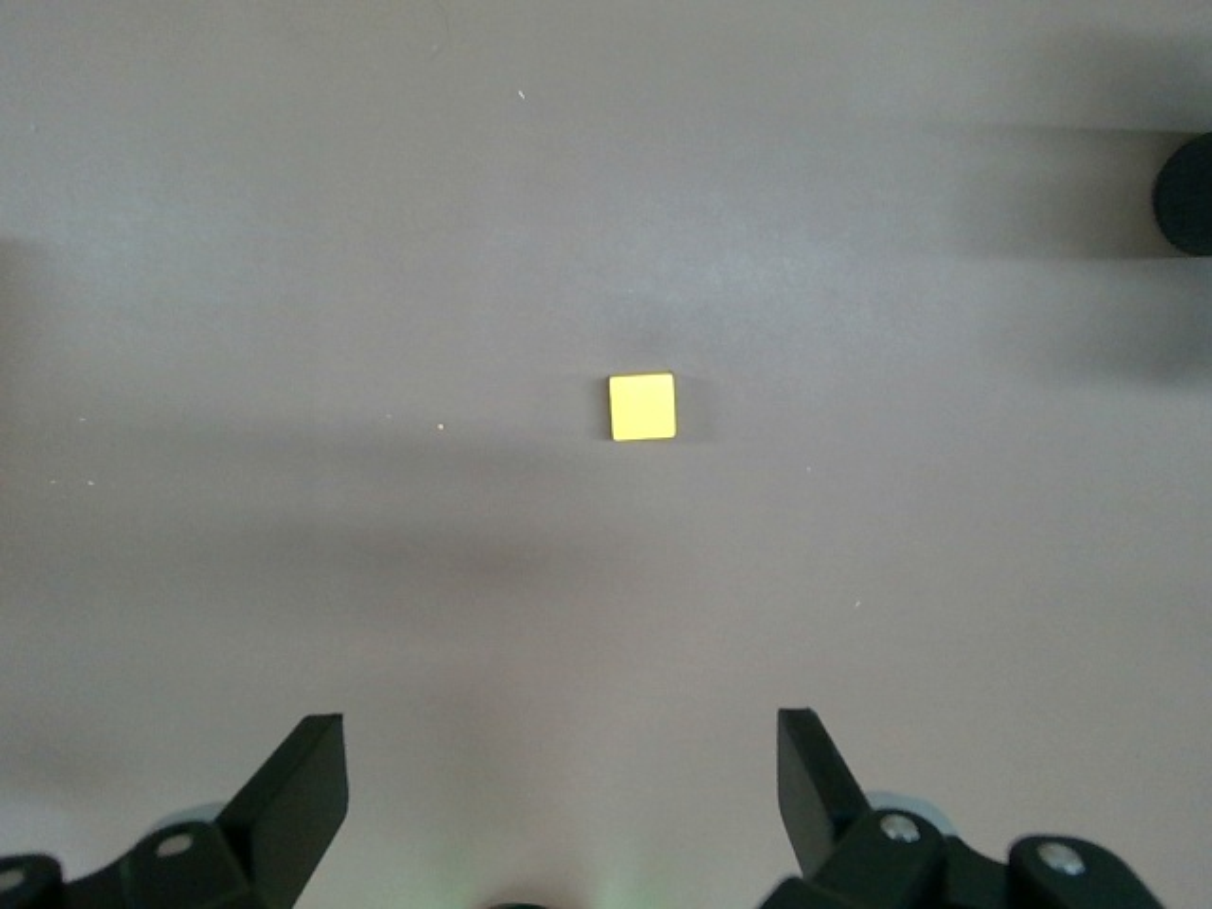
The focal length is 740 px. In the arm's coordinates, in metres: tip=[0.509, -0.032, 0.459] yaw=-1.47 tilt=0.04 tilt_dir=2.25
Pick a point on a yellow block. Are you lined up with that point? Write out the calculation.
Yellow block: pixel (641, 398)
Going straight down, the gripper lands at: (612, 451)
Gap right in the image: about 0.024 m
Gap up in the image: about 0.048 m
Image right, in the arm's axes = (cos(yaw), sin(yaw)) = (cos(-1.47), sin(-1.47)) = (0.101, -0.995)
Image up, in the arm's axes = (-sin(yaw), cos(yaw)) = (0.995, 0.101)
Move = gap right * image right + gap up * image up = 0.024 * (0.101, -0.995) + 0.048 * (0.995, 0.101) = (0.050, -0.019) m
New position = tip + move = (0.509, -0.032) + (0.050, -0.019) = (0.559, -0.051) m
Length of the move = sqrt(0.050^2 + (-0.019)^2) = 0.053 m
Lined up (within 0.02 m)? 0.053 >= 0.02, so no
